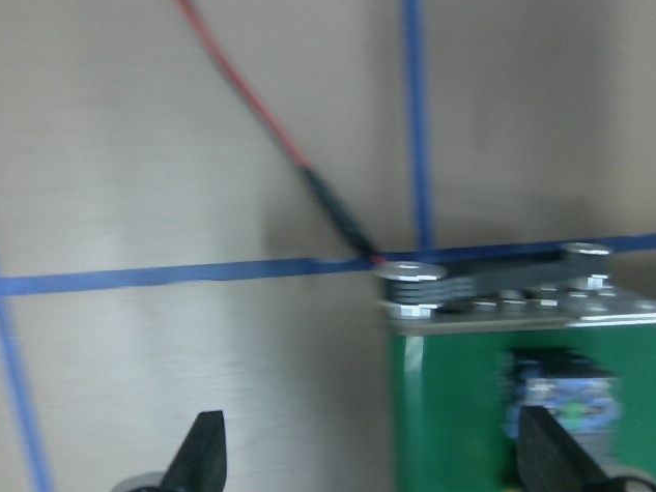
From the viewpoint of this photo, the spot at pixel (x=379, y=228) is 10.8 inches away.
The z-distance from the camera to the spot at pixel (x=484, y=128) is 10.5 inches.
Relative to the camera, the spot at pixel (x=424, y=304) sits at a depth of 8.5 inches.
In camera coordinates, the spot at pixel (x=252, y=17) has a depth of 9.7 inches.
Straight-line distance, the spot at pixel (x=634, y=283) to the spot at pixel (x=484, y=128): 5.4 inches.
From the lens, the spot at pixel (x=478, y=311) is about 8.6 inches away.
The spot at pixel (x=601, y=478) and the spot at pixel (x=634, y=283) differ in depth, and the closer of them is the spot at pixel (x=601, y=478).
